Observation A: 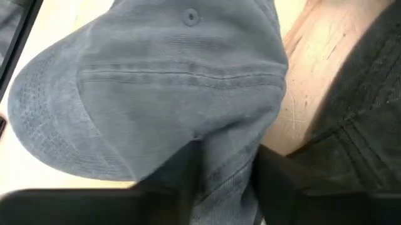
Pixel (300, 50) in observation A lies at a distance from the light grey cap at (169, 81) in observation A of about 10.5 cm.
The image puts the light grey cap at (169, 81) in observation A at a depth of 9.0 cm.
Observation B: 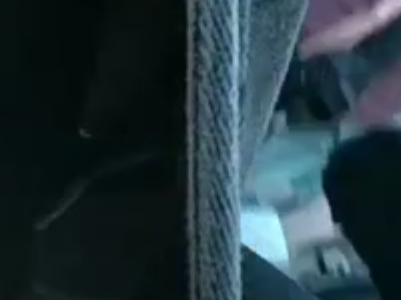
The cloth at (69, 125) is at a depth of 12.3 cm.
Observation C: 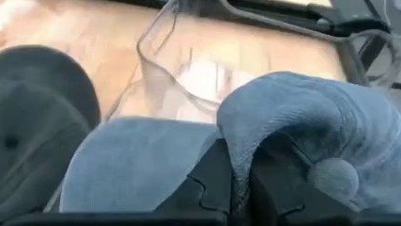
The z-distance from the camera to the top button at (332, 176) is 10.3 cm.
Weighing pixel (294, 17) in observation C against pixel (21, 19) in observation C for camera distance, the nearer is pixel (21, 19) in observation C.
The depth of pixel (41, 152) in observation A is 12.1 cm.
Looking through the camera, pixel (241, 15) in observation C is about 50.5 cm away.
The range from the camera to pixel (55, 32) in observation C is 43.5 cm.
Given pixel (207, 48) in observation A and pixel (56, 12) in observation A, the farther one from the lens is pixel (56, 12) in observation A.
